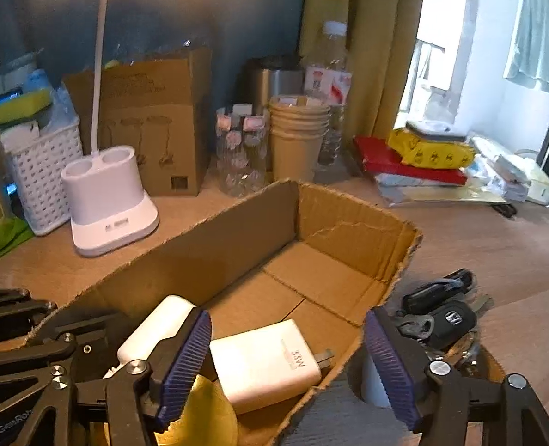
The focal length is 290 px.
From the camera's point of view, how much farther is the point at [155, 181] than the point at [88, 218]?
[1] 0.113 metres
[2] 0.191 metres
[3] 0.067 metres
Answer: [3] 0.067 metres
The point at [155, 181] is how far from the point at [88, 218]?
[1] 0.100 metres
[2] 0.057 metres
Answer: [1] 0.100 metres
Next: the point at [199, 203] or the point at [397, 261], which is closer to the camera?
[1] the point at [199, 203]
[2] the point at [397, 261]
Answer: [2] the point at [397, 261]
Please identify which of the point at [257, 269] and the point at [430, 222] is nearest the camera.
[1] the point at [257, 269]
[2] the point at [430, 222]
Answer: [1] the point at [257, 269]
Range to the point at [510, 367]?
[1] 0.089 metres
[2] 0.159 metres
Answer: [2] 0.159 metres
Distance of the point at [199, 203] relative to the point at [257, 269]?
[1] 0.137 metres
[2] 0.281 metres
Answer: [1] 0.137 metres
